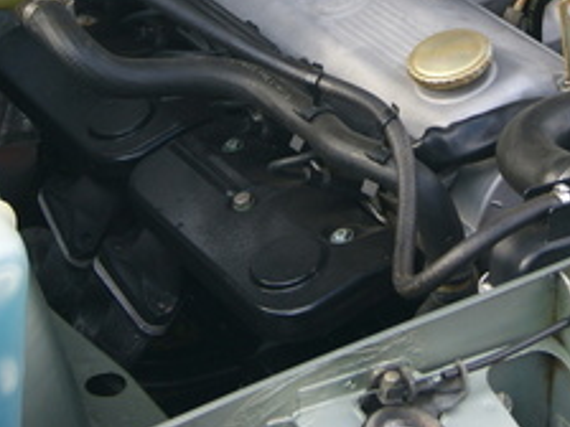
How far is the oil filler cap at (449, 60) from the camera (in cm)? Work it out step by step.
Edges: (405, 61), (492, 61)
Real size ~ 6.4 cm
Apparent size = 492 - 405 = 87 px
Focal length ~ 2200 px
Distance from the camera = focal length * real size / apparent size = 2200 * 6.4 / 87 = 161.8 cm
